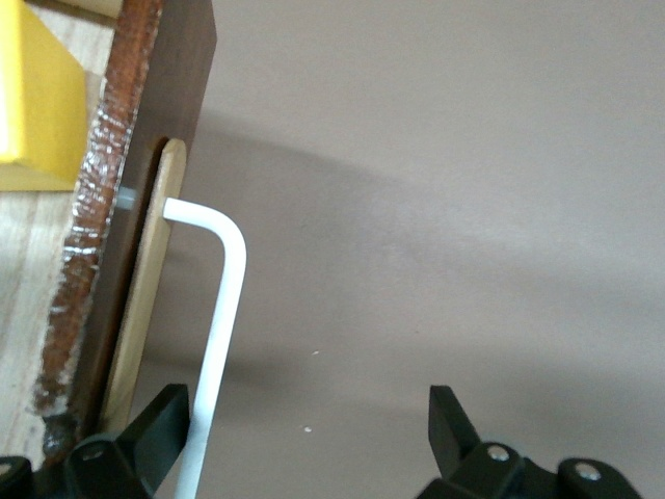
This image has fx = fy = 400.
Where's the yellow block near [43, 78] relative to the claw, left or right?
left
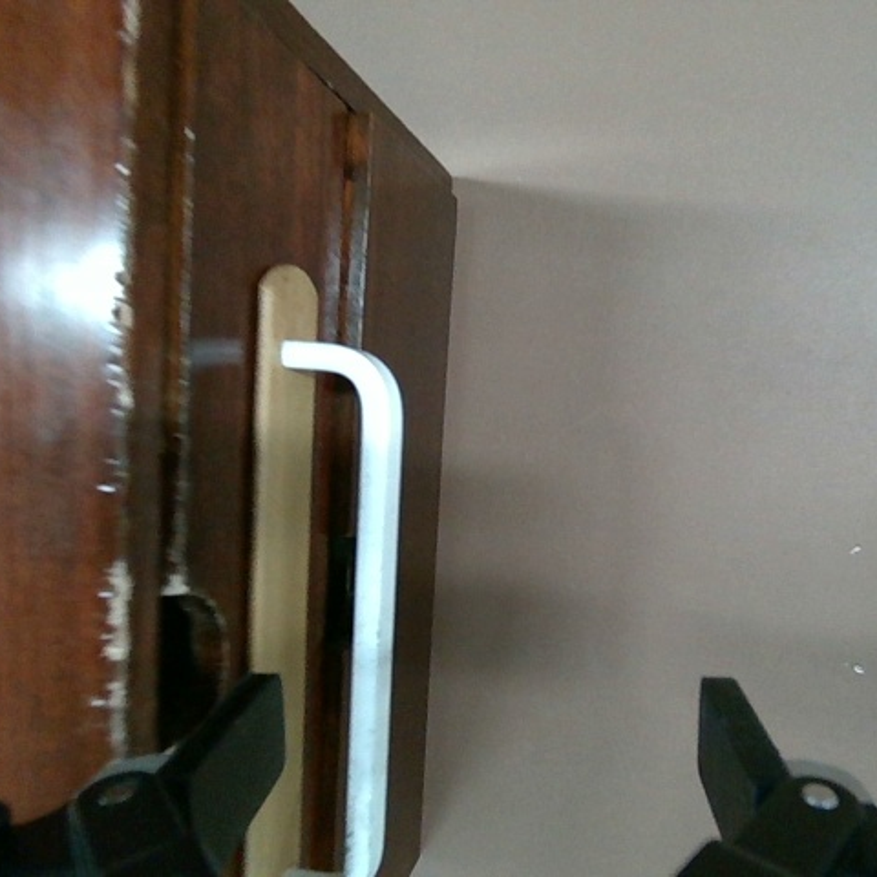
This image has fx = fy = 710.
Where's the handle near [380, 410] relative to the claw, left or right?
left
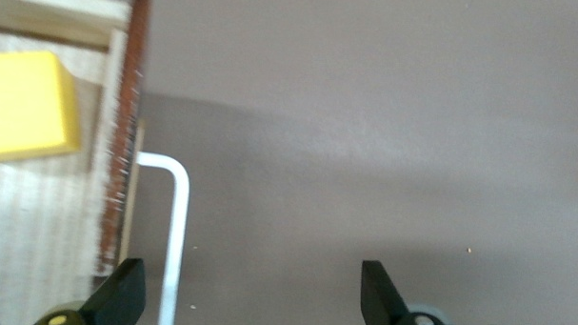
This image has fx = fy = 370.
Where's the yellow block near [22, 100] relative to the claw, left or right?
left
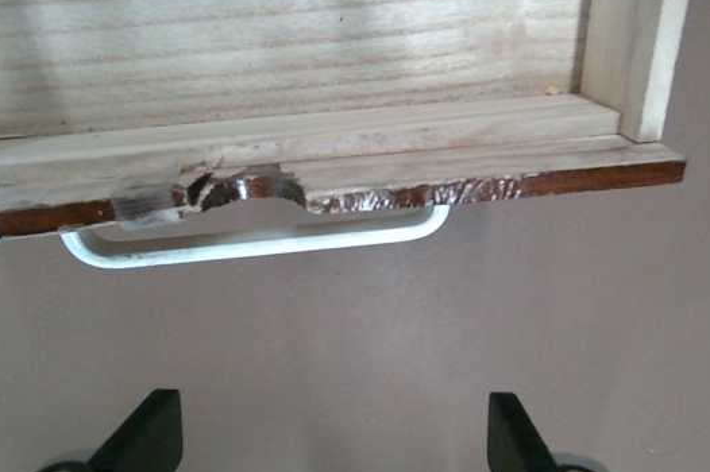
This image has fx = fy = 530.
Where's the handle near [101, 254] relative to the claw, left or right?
left
